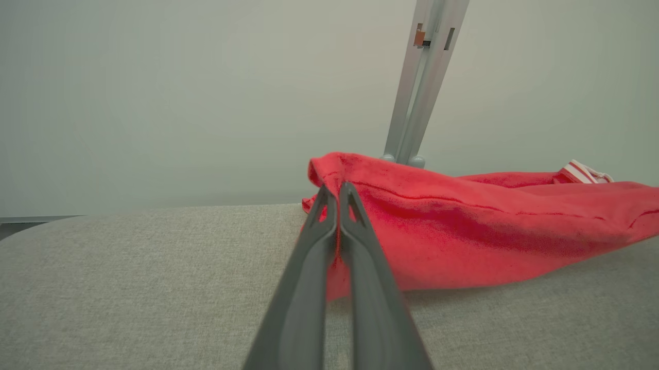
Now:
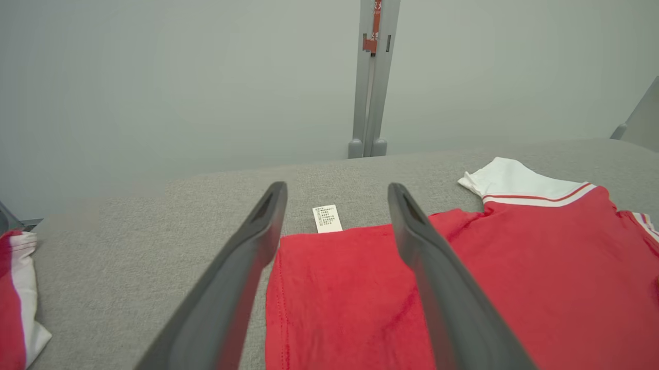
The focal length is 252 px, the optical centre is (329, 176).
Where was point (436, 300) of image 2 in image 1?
on the gripper
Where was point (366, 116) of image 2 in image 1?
[404, 127]
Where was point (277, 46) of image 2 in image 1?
[304, 32]
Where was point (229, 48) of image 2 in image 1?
[242, 31]
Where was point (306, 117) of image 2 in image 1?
[331, 124]
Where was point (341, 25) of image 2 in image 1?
[390, 10]
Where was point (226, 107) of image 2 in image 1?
[233, 106]
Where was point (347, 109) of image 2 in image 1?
[383, 118]
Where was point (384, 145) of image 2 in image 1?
[421, 163]
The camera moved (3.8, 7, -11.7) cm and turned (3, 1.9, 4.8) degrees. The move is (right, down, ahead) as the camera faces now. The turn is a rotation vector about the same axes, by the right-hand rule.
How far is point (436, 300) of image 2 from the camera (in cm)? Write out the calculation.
In image 1: it moves with the camera, so can't triangulate
Estimated depth ≈ 6.3 cm
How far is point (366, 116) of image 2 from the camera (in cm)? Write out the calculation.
In image 1: (404, 127)
Lens distortion: small
Corrected for the turn = (404, 127) rotated by (-3, -1.9, -4.8) degrees = (391, 135)
Parallax in x = 391 − 366 = 25 px
Pixels from centre = 391 − 329 = 62 px
Depth = (focal length × move right − pixels from centre × move ahead) / parallax = (252 × 3.8 − 62 × (-11.7)) / 25 = (957.6 − (-725.4)) / 25 = 1683 / 25 = 67.3 cm
